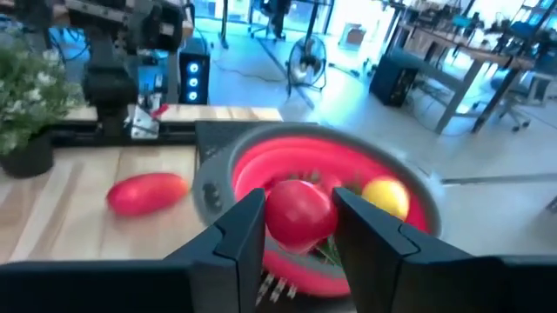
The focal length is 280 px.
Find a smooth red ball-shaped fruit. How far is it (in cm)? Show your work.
Position in the image: (300, 211)
Edges: (276, 184), (319, 241)
Apparent size = √((319 − 276)² + (241 − 184)²) = 71 px
Actual size ≈ 2.4 cm
Distance = focal length × actual size ÷ apparent size = 280 × 2.4 ÷ 71 = 9.5 cm
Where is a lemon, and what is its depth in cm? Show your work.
Position in the image: (384, 192)
Edges: (367, 184), (408, 204)
Apparent size = √((408 − 367)² + (204 − 184)²) = 46 px
Actual size ≈ 4.1 cm
Distance = focal length × actual size ÷ apparent size = 280 × 4.1 ÷ 46 = 25.0 cm
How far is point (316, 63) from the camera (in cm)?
305.4
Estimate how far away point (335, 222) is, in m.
0.10
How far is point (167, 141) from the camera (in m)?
0.58
